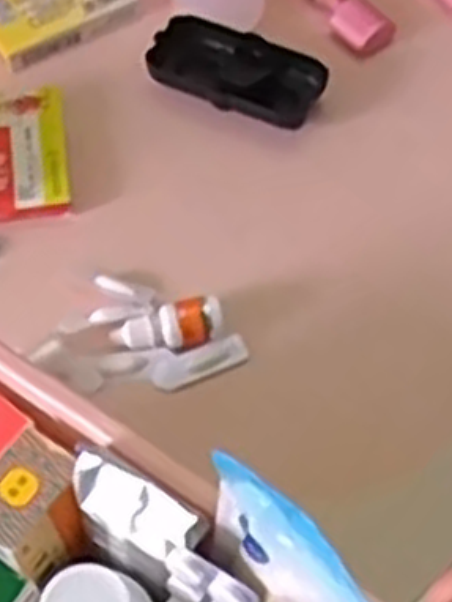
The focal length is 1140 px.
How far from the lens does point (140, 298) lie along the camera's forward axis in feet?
2.127

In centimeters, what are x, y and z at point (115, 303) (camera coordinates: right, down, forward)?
(-6.3, 0.1, 64.6)

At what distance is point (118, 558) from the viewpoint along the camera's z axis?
503 mm

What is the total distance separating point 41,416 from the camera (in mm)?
513

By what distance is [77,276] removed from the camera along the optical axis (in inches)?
25.95

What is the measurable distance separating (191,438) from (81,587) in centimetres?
16.9

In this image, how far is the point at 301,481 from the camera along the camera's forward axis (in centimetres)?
63.2

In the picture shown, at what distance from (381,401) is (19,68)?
323 millimetres

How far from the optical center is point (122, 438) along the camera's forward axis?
1.615 ft

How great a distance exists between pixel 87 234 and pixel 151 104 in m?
0.100

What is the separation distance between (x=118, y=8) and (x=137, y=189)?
14.6 centimetres

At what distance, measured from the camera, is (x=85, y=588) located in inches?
18.46

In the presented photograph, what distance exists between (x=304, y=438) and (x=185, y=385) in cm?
7.3

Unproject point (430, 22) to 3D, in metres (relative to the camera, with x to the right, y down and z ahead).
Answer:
(0.136, -0.185, 0.762)

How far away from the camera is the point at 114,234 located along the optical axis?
67.4 centimetres

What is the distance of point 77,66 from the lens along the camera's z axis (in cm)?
74.0

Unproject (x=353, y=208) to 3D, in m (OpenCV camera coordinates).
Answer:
(0.077, -0.056, 0.688)

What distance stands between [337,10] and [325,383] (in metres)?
0.272
